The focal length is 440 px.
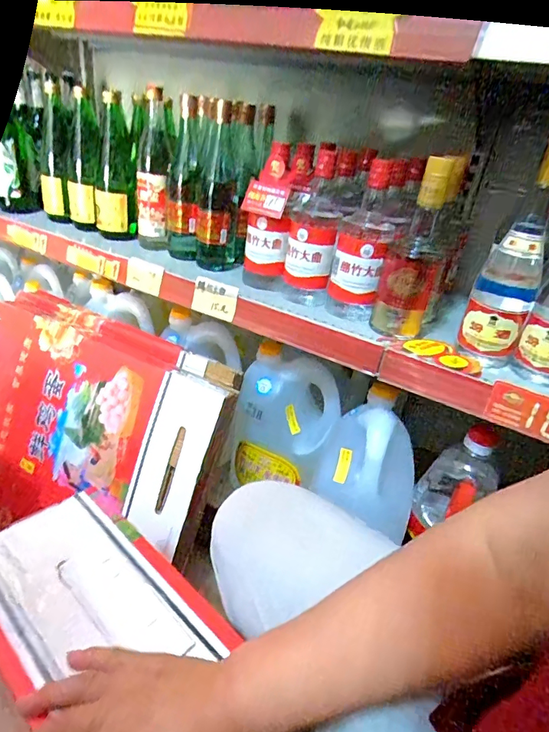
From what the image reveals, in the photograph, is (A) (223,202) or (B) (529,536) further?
(A) (223,202)

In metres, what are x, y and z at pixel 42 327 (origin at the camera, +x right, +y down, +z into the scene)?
(-0.401, -0.067, 0.766)

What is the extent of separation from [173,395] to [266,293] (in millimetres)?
228

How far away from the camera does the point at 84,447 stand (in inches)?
28.89

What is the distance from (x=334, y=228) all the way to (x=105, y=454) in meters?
0.504

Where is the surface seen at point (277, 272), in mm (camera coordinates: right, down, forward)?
(4, -152, 717)

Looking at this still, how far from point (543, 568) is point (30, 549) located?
0.427 m

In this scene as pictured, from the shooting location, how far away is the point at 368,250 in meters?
0.631

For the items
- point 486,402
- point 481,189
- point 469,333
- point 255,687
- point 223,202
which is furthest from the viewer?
point 223,202

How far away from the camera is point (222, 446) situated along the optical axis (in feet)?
2.602

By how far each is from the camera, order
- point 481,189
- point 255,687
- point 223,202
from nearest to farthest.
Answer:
point 255,687
point 481,189
point 223,202

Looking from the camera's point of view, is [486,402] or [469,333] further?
[469,333]

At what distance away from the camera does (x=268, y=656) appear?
306 mm

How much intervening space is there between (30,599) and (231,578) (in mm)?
175

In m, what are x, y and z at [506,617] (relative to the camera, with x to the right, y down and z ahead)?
(0.130, 0.141, 0.248)

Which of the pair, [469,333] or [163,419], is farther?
[163,419]

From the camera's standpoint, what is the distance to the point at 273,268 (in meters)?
0.719

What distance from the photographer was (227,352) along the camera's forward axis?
31.49 inches

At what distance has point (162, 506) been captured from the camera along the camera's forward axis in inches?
27.07

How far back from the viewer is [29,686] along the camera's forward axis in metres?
0.338

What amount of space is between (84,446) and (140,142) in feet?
1.769

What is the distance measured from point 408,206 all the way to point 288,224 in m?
0.228

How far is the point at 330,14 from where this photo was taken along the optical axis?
1.637 feet
